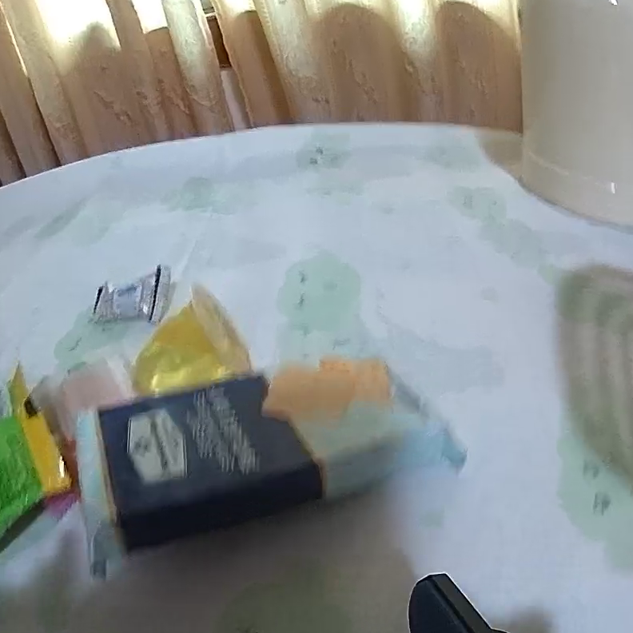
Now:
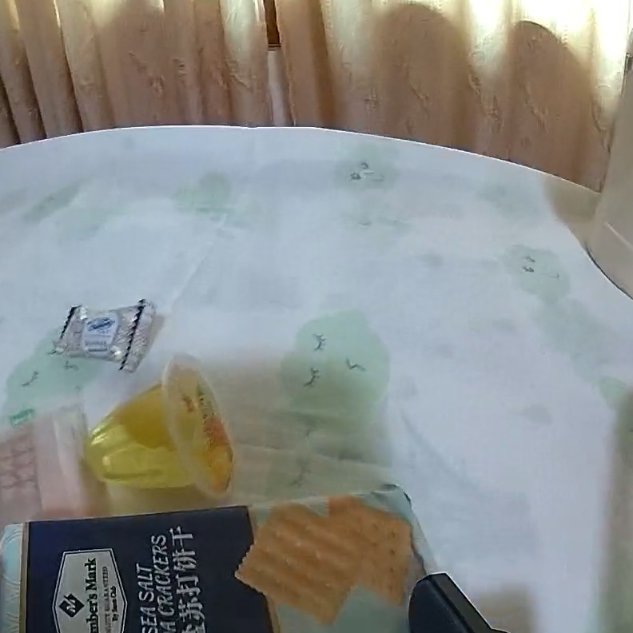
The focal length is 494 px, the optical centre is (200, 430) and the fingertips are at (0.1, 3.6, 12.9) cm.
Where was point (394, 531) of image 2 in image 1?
[373, 369]
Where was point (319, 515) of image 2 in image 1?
[314, 368]
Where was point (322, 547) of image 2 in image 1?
[321, 384]
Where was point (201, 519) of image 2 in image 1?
[228, 383]
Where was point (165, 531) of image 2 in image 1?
[203, 391]
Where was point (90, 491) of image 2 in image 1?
[142, 393]
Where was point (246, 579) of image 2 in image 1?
[270, 412]
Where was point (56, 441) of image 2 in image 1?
[110, 370]
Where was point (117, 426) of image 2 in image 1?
[158, 343]
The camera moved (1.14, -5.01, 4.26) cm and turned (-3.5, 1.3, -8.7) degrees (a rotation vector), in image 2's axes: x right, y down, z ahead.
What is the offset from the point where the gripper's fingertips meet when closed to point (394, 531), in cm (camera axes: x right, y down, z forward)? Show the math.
Same point in image 1: (373, 369)
Lens distortion: noticeable, but triangulation still works here
Without the rotation = (373, 369) rotated by (3.5, -1.3, 8.7) degrees = (371, 365)
Parallax in y = 365 - 531 = -166 px
Pixels from centre = 365 - 430 = -65 px
Depth = (focal length * move down - pixels from centre * move ahead) / parallax = (494 * (-5.01) - (-65) * 4.26) / (-166) = (-2474.94 - (-276.9)) / (-166) = -2198.04 / (-166) = 13.2 cm
Right of the camera ≈ 5.6 cm
Down from the camera ≈ 2.9 cm
Offset = (right, down, depth) - fingertips = (5.6, 2.9, 13.2) - (0.1, 3.6, 12.9) = (5.5, -0.7, 0.3) cm
Would closing now pinch that exact spot? no
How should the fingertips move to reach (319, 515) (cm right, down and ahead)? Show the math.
Same point in image 1: (314, 368)
Lens distortion: small
Without the rotation = (314, 368) rotated by (3.5, -1.3, 8.7) degrees = (314, 355)
Parallax in y = 355 - 515 = -160 px
Pixels from centre = 355 - 430 = -75 px
Depth = (focal length * move down - pixels from centre * move ahead) / parallax = (494 * (-5.01) - (-75) * 4.26) / (-160) = (-2474.94 - (-319.5)) / (-160) = -2155.44 / (-160) = 13.5 cm
Right of the camera = (x - centre x) * depth / focal length = (319 - 200) * 13.5 / 494 = 3.3 cm
Down from the camera = (y - centre y) * depth / focal length = (515 - 430) * 13.5 / 494 = 2.3 cm
Offset = (right, down, depth) - fingertips = (3.3, 2.3, 13.5) - (0.1, 3.6, 12.9) = (3.2, -1.3, 0.6) cm
Would closing now pinch that exact spot? maybe
